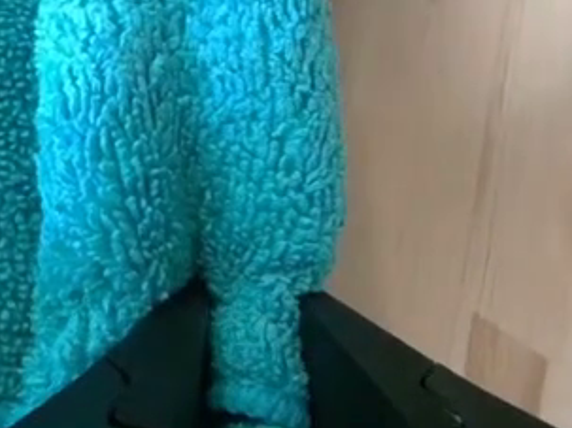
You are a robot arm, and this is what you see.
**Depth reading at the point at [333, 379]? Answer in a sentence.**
From the viewpoint of this photo, the point at [333, 379] is 3.2 inches away.

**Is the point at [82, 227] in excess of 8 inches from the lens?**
no

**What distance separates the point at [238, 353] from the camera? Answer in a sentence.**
In this image, the depth of the point at [238, 353] is roughly 3.7 inches.

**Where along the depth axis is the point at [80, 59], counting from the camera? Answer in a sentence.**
Along the camera's viewing axis, the point at [80, 59] is 4.1 inches out.

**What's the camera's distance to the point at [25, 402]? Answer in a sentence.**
The range from the camera to the point at [25, 402] is 3.6 inches.

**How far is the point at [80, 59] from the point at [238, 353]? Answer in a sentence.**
The distance of the point at [80, 59] from the point at [238, 353] is about 2.3 inches.

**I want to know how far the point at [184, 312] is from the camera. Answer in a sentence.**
The picture puts the point at [184, 312] at a depth of 3.6 inches.

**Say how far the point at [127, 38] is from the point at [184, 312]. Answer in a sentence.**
A string stretched from the point at [127, 38] to the point at [184, 312] would measure 2.0 inches.

